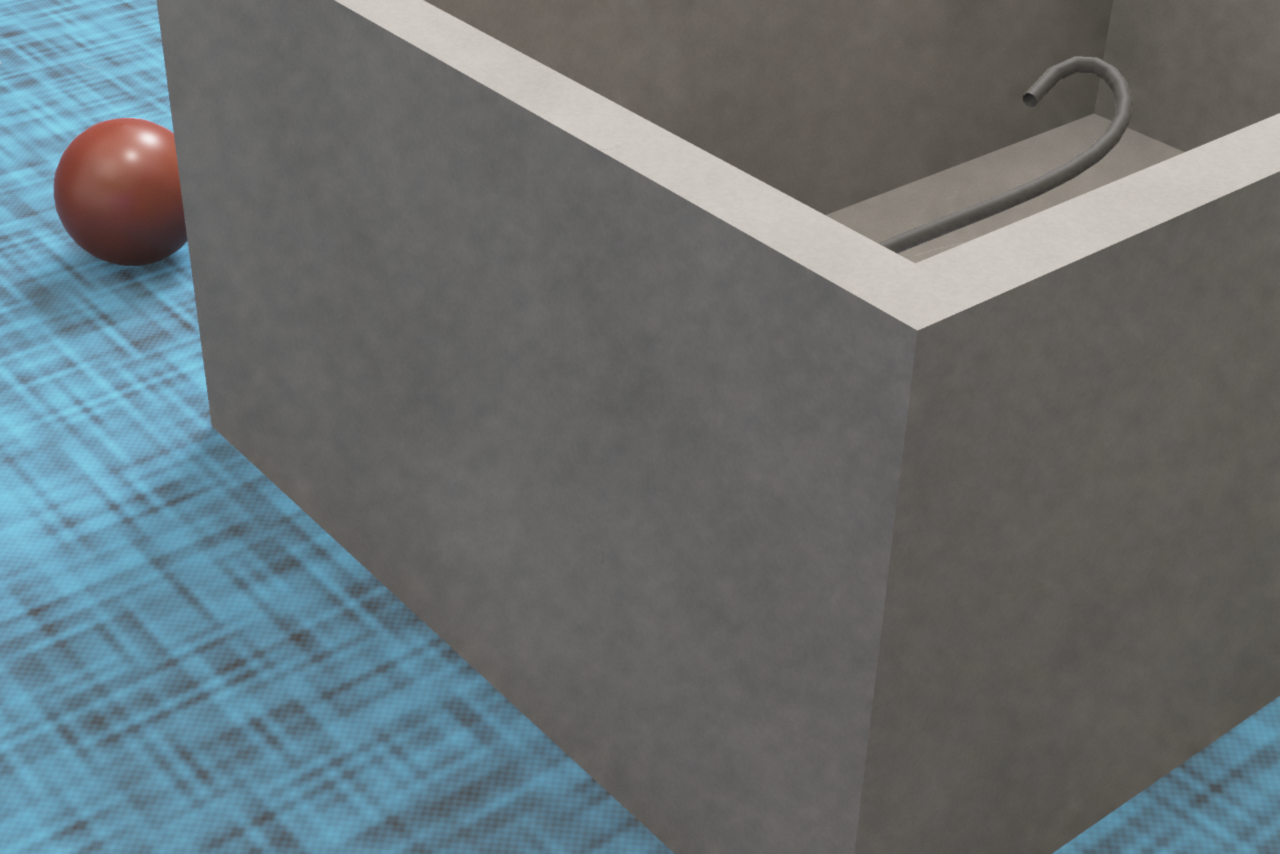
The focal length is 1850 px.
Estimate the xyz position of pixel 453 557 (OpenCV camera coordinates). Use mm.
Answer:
(-34, 24, 337)

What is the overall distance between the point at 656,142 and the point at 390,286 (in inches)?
3.07

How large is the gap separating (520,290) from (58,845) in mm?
122

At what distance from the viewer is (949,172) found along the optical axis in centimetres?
52.0

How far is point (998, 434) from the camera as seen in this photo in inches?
9.43

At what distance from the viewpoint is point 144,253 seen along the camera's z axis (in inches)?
18.05

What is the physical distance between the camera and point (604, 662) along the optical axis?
306 mm

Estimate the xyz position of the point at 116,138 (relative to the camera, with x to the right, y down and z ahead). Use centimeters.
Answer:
(-12.8, -7.0, 45.1)

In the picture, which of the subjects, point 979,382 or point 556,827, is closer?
point 979,382

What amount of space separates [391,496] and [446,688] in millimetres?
38

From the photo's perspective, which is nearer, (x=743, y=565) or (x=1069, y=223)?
(x=1069, y=223)

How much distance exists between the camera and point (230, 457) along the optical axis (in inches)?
15.83

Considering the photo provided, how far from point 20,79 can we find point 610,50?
0.773 ft

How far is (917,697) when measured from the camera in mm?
257

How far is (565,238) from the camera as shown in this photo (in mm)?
271

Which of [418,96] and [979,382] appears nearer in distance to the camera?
[979,382]

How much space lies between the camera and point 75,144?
0.454 metres
